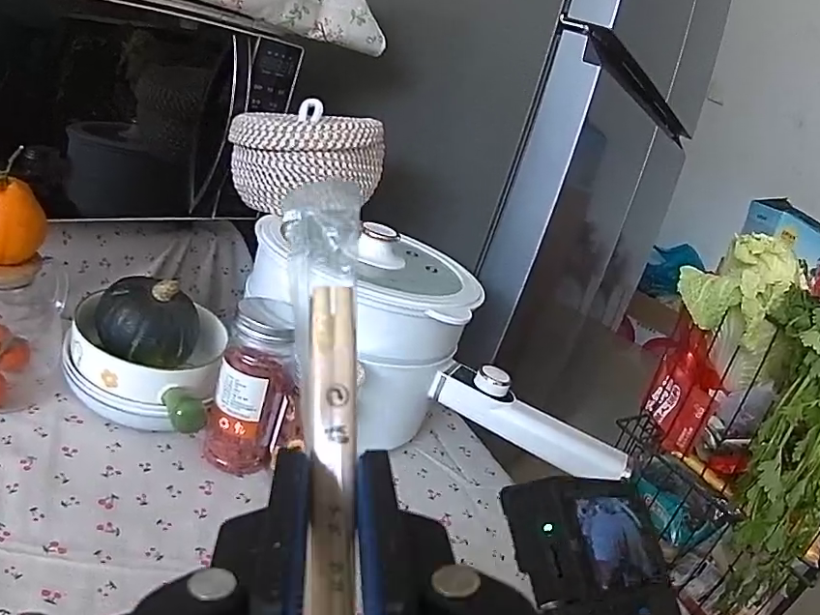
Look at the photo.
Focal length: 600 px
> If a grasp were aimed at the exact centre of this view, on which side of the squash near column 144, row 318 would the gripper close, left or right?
Right.
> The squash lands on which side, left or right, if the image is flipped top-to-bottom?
Left.
